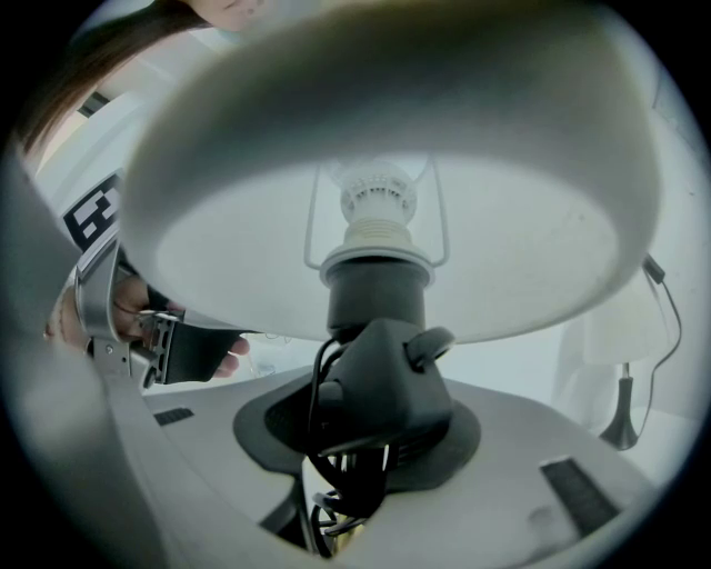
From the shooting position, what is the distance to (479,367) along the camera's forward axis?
0.323 metres

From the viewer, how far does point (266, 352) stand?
1.912 feet

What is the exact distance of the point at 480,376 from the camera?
319mm

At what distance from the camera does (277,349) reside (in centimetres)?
60.9

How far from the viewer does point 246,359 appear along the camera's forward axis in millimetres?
531

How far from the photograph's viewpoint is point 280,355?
61.8 centimetres
